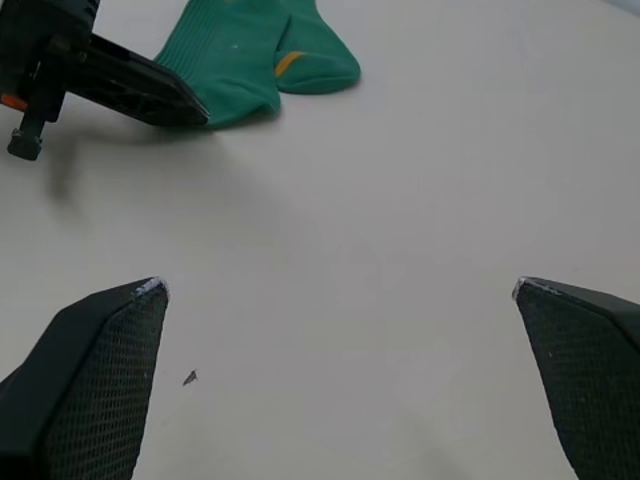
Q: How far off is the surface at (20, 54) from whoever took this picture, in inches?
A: Roughly 8.9 in from the viewpoint.
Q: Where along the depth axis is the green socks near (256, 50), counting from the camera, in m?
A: It's roughly 0.377 m from the lens.
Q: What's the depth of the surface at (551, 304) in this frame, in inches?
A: Approximately 3.6 in.
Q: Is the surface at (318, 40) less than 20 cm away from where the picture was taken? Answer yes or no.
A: No.
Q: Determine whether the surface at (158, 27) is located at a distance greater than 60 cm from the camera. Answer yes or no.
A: No.
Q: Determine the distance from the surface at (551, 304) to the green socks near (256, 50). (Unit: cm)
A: Estimated: 33.3 cm.
